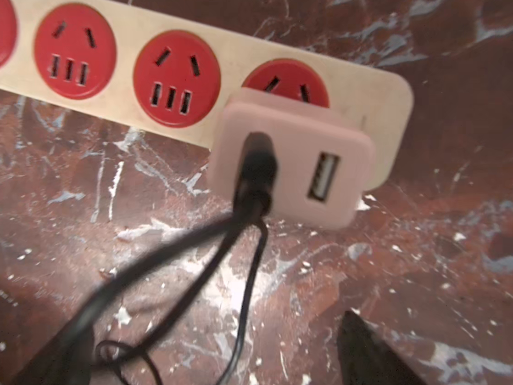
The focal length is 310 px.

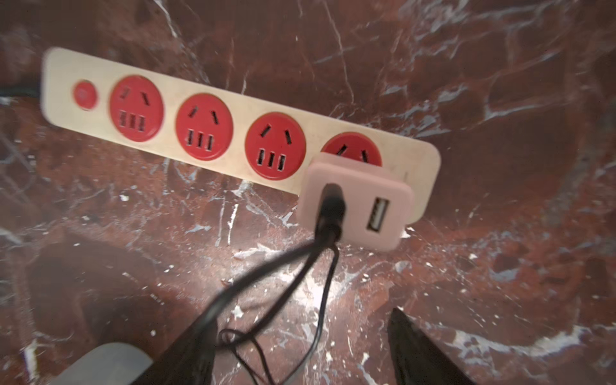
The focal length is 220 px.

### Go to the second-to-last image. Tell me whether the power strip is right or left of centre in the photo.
right

